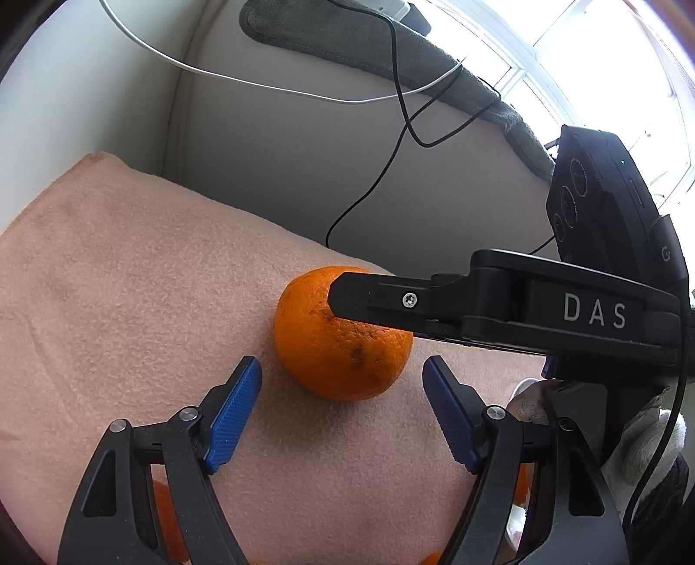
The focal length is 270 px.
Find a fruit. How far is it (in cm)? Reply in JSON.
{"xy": [341, 360], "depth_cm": 11.0}
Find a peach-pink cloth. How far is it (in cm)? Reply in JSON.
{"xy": [138, 289], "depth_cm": 11.5}
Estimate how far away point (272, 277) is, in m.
0.17
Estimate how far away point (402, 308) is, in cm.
8.4
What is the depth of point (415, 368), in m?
0.18
